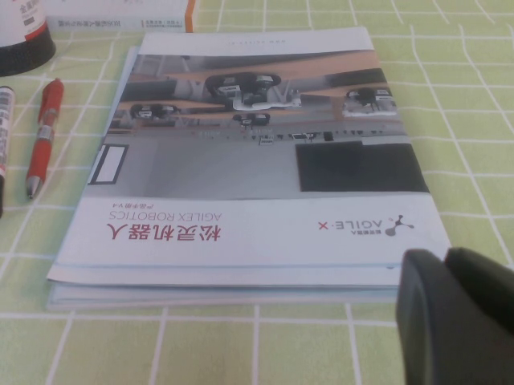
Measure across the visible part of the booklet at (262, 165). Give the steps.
Real span ≈ 21.2 cm
Opposite edges: (91, 170), (418, 162)
Span in the image = √((418 - 91)² + (170 - 162)²) = 327 px
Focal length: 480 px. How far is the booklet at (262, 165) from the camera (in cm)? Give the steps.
Depth = focal length × real span / span in the image = 480 × 21.2 / 327 = 31.1 cm
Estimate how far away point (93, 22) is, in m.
0.488
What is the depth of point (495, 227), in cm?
29.2
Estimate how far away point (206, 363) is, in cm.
23.0
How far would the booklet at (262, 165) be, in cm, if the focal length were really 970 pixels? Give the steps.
Depth = focal length × real span / span in the image = 970 × 21.2 / 327 = 62.9 cm
